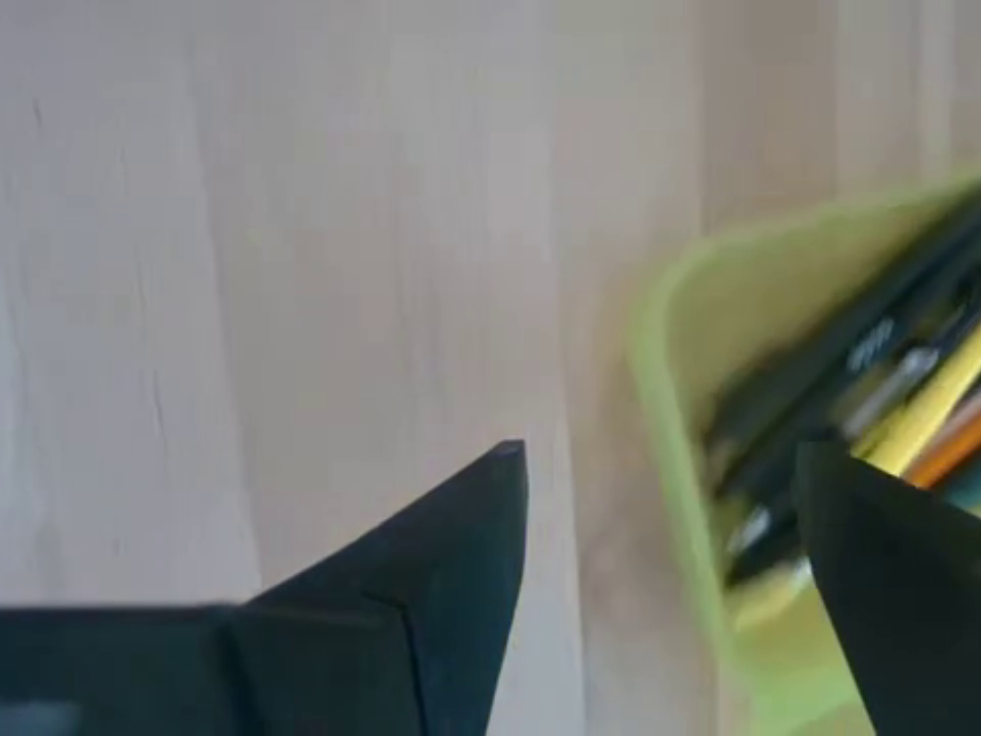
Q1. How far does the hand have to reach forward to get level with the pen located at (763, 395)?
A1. 95 mm.

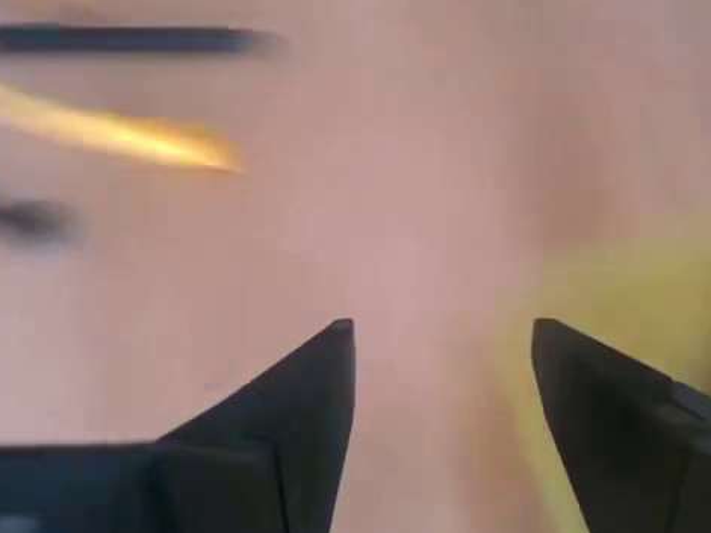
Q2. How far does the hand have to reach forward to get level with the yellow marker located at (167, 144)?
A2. 120 mm.

